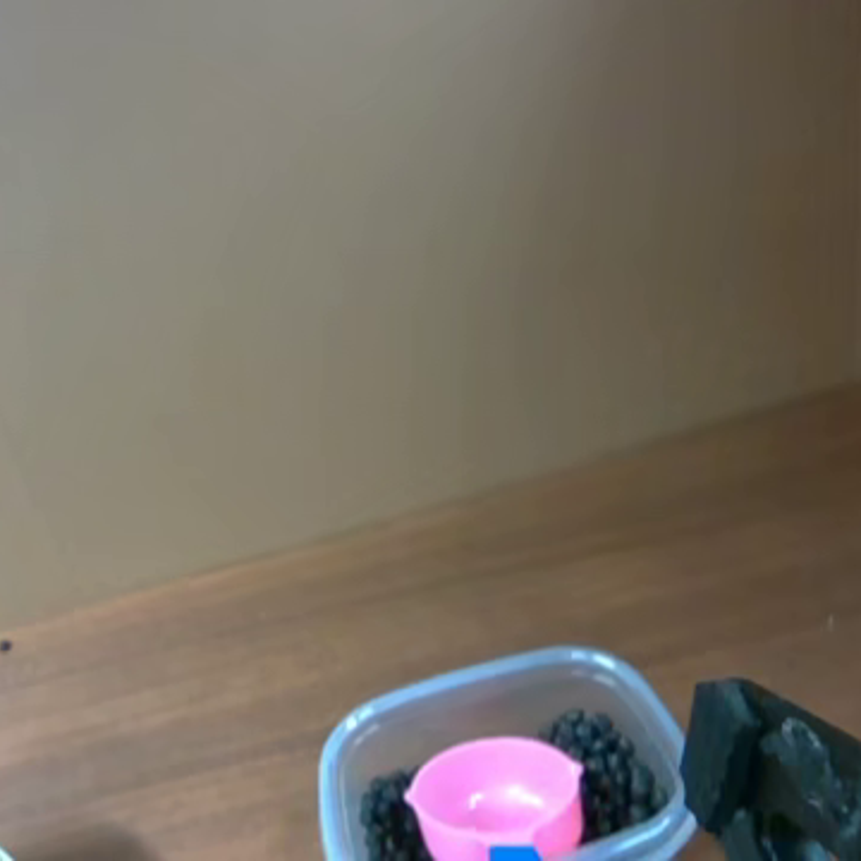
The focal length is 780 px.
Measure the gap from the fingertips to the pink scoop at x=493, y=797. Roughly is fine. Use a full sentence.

Right now, the pink scoop at x=493, y=797 is 31 centimeters from the gripper tips.

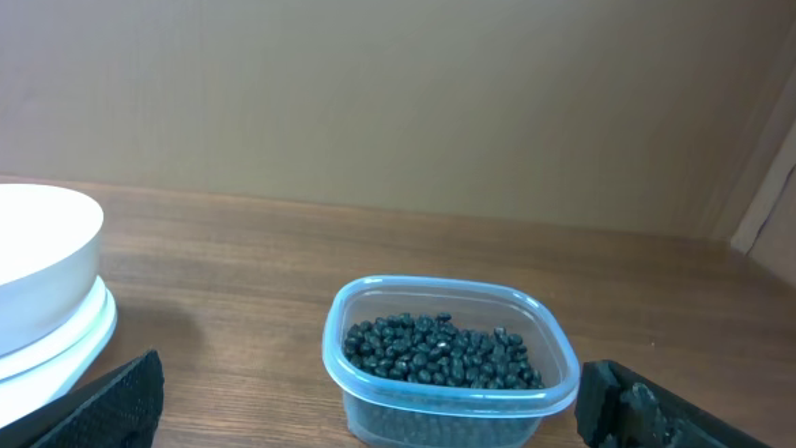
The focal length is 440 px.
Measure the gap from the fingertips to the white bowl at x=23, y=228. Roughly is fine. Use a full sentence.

Right now, the white bowl at x=23, y=228 is 39 centimeters from the gripper tips.

